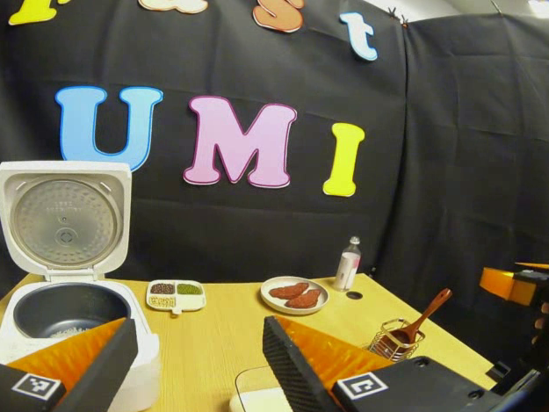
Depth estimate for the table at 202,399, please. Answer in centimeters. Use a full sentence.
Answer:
The camera sees the table at 202,399 at a depth of 36.2 cm.
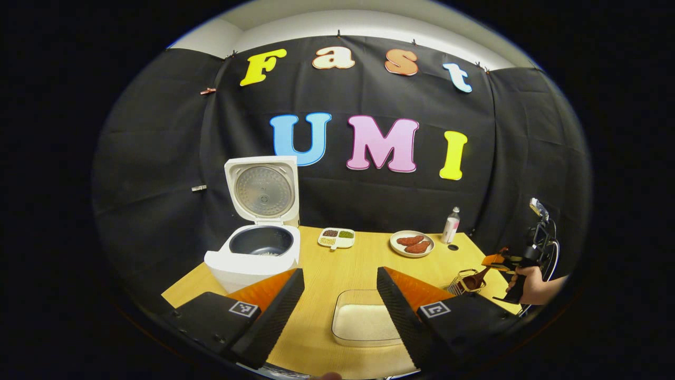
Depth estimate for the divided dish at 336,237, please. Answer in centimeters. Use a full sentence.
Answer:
The camera sees the divided dish at 336,237 at a depth of 74.1 cm.
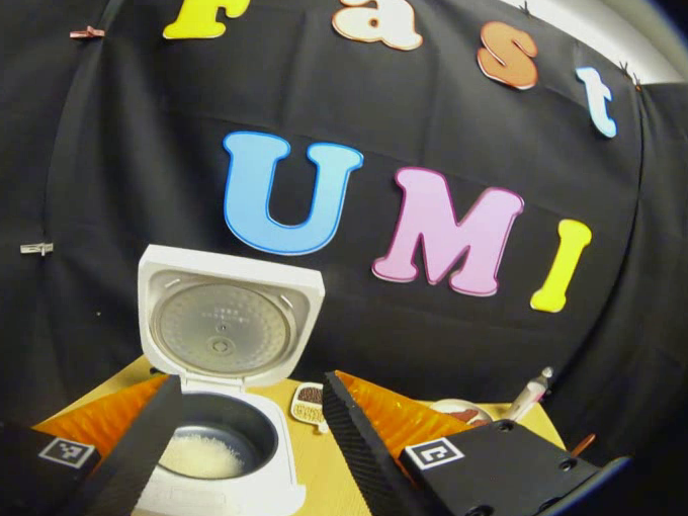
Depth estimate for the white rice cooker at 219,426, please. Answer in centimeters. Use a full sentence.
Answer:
The camera sees the white rice cooker at 219,426 at a depth of 44.9 cm.
